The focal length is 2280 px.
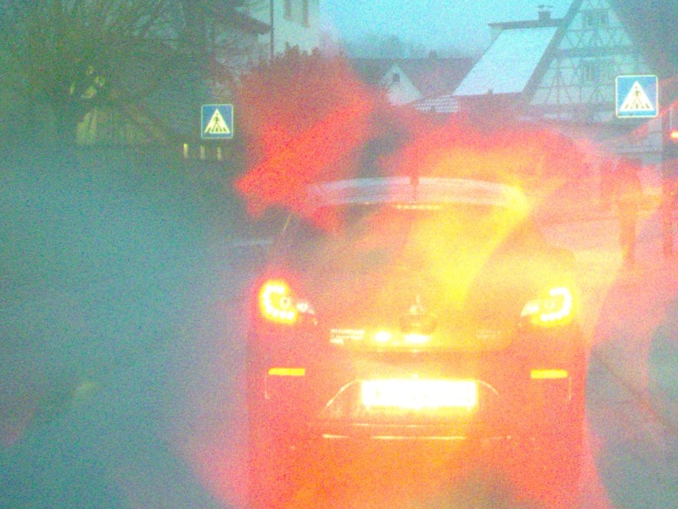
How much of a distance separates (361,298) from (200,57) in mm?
40675

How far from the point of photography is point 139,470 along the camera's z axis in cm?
1168

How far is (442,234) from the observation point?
10177 mm

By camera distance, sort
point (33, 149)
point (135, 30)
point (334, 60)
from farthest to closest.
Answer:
point (334, 60)
point (33, 149)
point (135, 30)

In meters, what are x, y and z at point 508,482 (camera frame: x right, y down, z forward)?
(0.74, 1.00, 10.03)

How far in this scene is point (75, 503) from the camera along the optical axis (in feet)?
33.9

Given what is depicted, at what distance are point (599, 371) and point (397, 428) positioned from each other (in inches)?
37.0

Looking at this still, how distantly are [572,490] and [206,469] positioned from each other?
63.6 inches

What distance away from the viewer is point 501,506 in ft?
32.9

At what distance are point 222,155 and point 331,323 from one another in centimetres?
4054

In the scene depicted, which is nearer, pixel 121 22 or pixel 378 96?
pixel 121 22

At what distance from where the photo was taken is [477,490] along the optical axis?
394 inches

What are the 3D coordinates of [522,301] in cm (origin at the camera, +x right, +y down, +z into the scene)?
(82, 21, 1012)

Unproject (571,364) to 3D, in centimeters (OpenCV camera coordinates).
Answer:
(103, 49, 1012)

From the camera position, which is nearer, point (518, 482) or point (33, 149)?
point (518, 482)

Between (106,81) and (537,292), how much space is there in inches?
1314

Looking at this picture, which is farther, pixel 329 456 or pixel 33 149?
pixel 33 149

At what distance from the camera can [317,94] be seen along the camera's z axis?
5050 centimetres

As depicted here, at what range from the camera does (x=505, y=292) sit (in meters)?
10.2

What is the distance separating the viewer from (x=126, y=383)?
393 inches

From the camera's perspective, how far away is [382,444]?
10035 mm

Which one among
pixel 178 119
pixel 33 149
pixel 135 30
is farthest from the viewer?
pixel 33 149

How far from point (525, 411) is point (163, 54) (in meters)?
40.9
